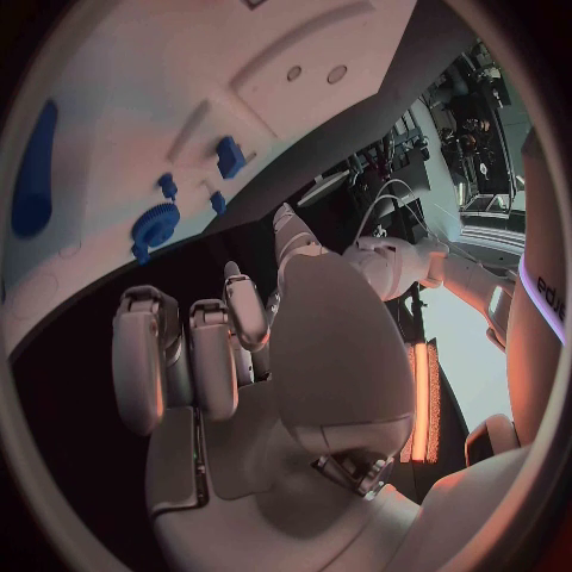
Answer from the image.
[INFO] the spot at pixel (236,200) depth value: 305 mm
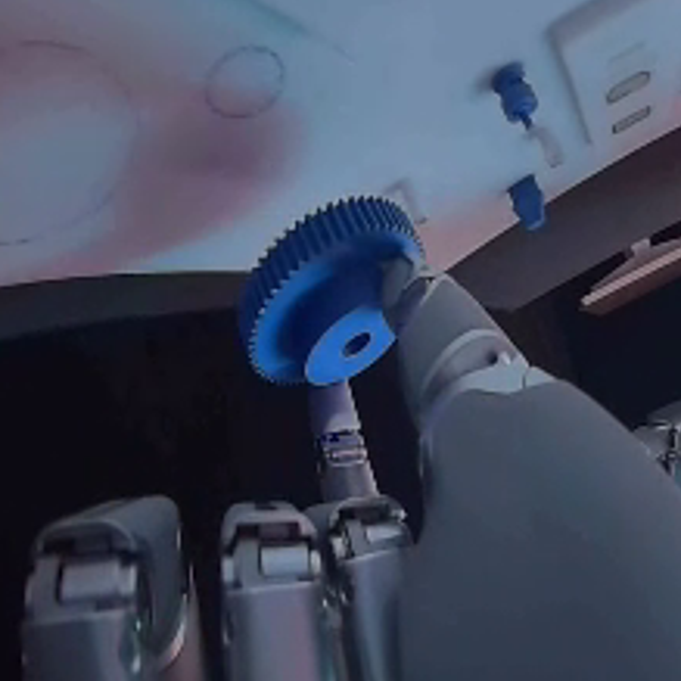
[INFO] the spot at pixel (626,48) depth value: 136 mm
